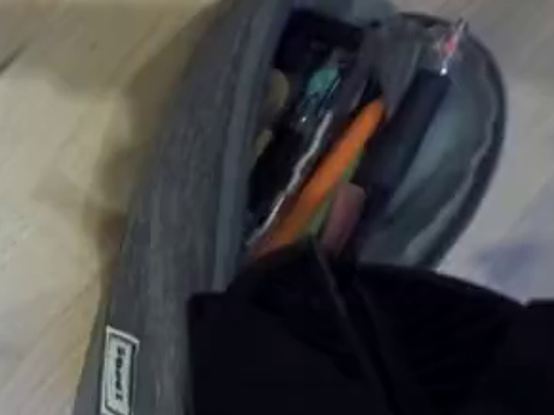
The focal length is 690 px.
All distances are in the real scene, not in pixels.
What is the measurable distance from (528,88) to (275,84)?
0.450 ft

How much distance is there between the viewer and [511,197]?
36.3 cm

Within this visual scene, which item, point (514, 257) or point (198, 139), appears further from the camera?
point (514, 257)

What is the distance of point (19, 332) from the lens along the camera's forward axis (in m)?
0.295

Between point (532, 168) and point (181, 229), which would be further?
point (532, 168)

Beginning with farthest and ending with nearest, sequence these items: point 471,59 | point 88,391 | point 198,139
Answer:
point 88,391, point 471,59, point 198,139

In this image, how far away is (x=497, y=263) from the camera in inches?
14.29

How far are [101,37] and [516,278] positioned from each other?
23.4cm

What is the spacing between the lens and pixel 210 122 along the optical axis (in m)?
0.214

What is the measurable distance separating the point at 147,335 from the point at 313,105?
4.80 inches

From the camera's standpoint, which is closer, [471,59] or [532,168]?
[471,59]

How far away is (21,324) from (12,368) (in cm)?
2.0

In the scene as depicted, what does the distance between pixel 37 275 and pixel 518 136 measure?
241 mm

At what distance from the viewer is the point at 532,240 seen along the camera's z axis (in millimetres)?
368

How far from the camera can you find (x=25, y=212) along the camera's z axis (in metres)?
0.293

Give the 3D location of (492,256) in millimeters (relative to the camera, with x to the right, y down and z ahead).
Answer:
(105, 24, 362)

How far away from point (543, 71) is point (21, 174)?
0.255 metres

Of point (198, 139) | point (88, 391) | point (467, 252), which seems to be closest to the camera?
point (198, 139)

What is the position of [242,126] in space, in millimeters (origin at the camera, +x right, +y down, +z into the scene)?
(-11, -24, 210)

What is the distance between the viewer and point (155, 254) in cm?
24.0

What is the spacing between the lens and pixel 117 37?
11.84 inches

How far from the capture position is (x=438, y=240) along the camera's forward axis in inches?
10.35

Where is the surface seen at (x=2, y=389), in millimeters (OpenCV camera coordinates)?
(-122, 81, 294)
